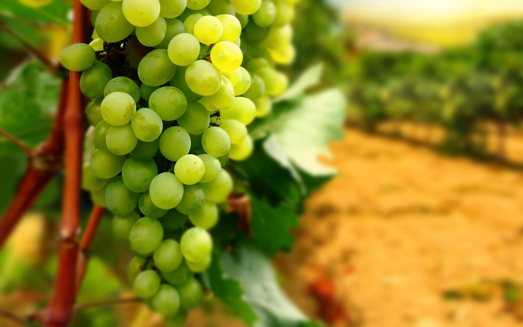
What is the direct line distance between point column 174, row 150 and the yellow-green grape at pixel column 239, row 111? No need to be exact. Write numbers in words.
four centimetres
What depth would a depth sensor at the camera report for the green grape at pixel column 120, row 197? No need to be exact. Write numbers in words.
twenty-two centimetres
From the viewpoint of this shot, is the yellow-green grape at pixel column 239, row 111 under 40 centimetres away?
yes
